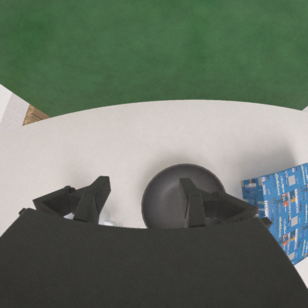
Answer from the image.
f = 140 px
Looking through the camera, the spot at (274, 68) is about 15 inches away.
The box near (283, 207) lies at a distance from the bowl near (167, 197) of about 8 inches.
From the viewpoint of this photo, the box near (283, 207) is 6 inches away.
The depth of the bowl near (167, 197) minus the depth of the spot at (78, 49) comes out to -5 inches.
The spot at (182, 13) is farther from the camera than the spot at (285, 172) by 4 inches.
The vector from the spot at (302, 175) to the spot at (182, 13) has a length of 20 inches.
